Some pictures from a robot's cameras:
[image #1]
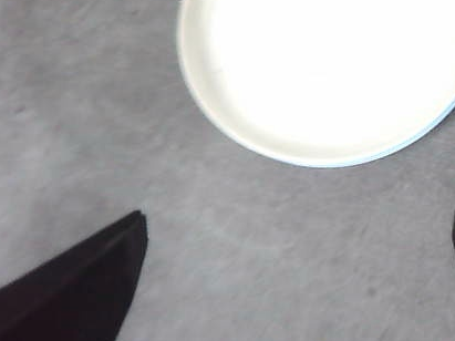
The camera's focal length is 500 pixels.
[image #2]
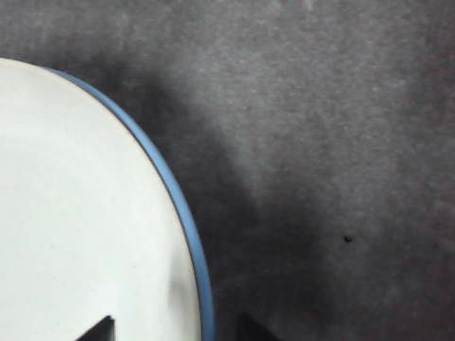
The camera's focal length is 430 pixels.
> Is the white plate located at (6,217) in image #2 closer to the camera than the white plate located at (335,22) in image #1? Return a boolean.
true
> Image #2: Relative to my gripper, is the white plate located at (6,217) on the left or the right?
left
